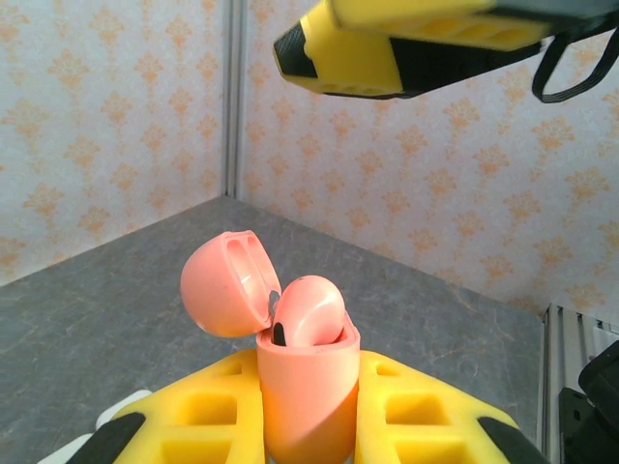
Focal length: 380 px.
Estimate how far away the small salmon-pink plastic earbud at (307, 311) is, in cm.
8.3
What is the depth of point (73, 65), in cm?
56.3
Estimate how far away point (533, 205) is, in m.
0.63
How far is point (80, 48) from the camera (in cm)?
56.5
